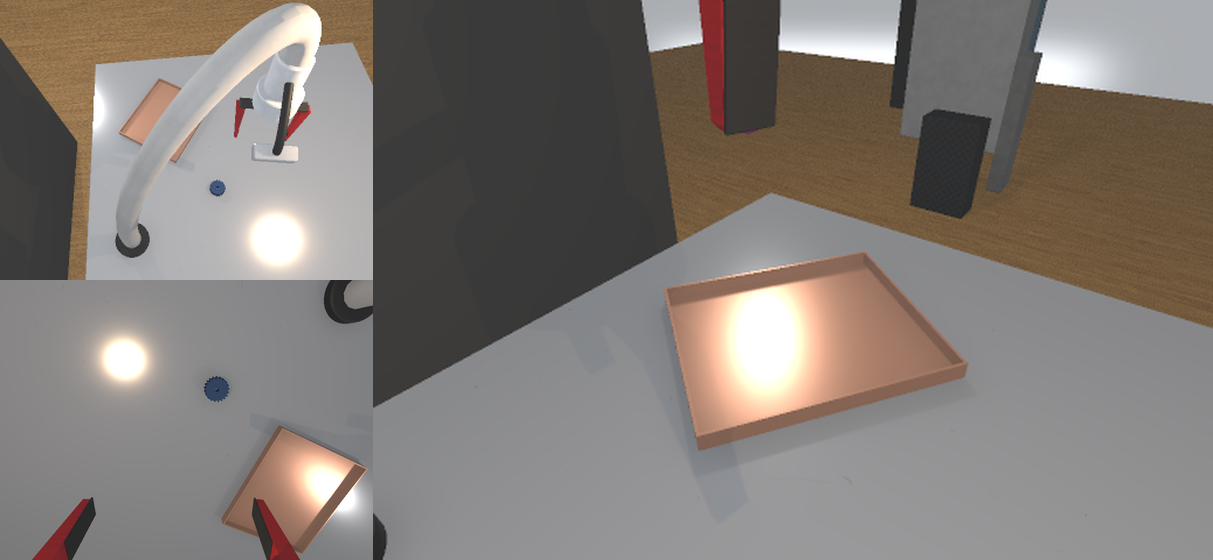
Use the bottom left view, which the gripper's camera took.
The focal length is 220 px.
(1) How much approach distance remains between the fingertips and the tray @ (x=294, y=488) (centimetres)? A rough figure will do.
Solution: ~28 cm.
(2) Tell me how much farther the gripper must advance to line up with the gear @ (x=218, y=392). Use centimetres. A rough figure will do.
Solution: ~28 cm.
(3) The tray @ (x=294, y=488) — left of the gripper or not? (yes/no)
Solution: No.
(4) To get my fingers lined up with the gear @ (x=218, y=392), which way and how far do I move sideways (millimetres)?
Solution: 60 mm right.
